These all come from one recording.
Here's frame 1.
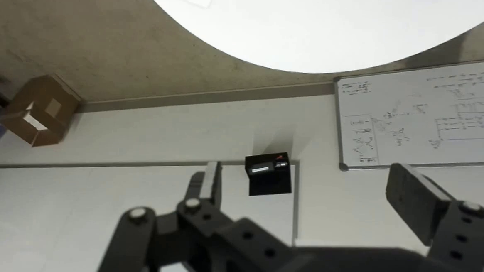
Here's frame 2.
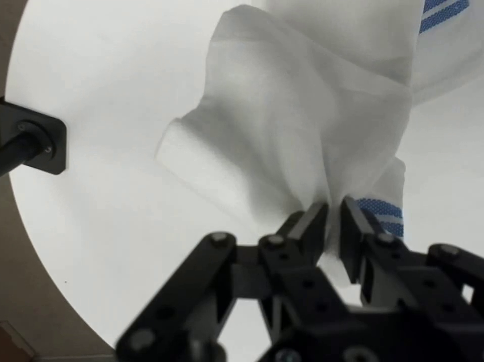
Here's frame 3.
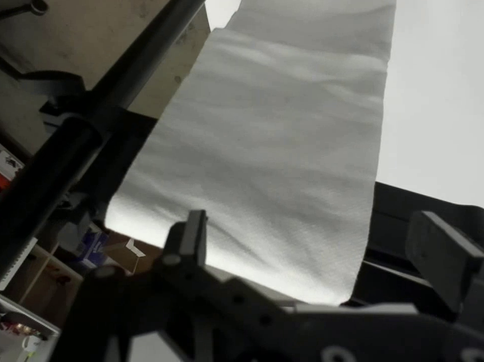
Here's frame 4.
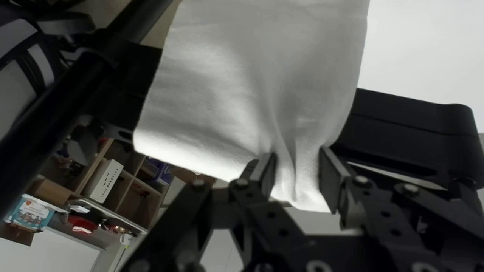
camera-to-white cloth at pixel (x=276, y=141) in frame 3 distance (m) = 0.24
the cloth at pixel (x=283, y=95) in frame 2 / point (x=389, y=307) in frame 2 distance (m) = 0.11
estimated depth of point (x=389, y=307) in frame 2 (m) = 0.11
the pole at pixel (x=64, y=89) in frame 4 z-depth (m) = 0.20
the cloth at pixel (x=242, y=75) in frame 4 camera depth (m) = 0.18
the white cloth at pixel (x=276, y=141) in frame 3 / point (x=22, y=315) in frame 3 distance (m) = 2.41
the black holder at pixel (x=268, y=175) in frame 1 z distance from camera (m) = 1.46
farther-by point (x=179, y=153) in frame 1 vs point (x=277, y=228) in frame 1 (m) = 0.42
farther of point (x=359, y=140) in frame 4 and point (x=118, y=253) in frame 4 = point (x=118, y=253) in frame 4
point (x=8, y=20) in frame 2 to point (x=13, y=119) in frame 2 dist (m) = 1.00
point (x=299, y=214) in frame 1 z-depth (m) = 1.34
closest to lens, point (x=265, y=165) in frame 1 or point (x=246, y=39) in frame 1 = point (x=246, y=39) in frame 1
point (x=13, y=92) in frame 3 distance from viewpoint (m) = 1.93
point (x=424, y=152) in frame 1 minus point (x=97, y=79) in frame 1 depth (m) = -0.76
